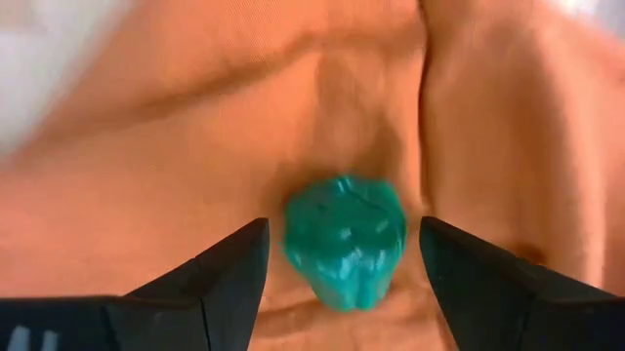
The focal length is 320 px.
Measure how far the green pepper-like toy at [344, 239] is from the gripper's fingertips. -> 4 millimeters
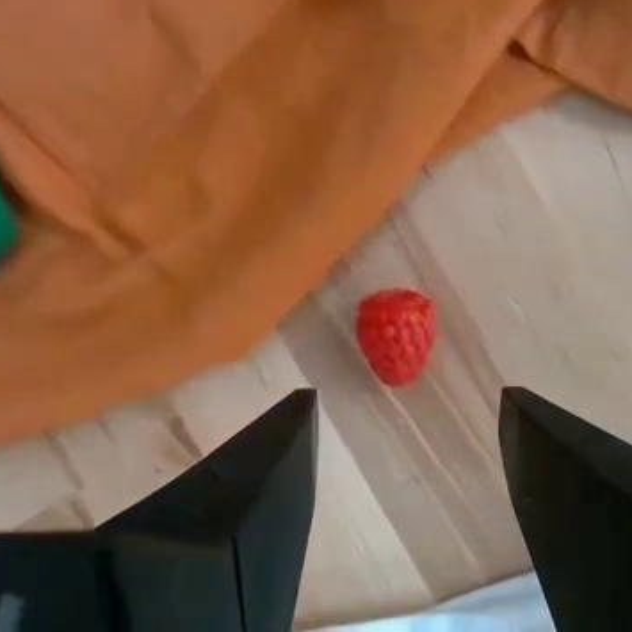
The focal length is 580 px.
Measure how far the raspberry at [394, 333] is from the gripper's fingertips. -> 49 millimeters
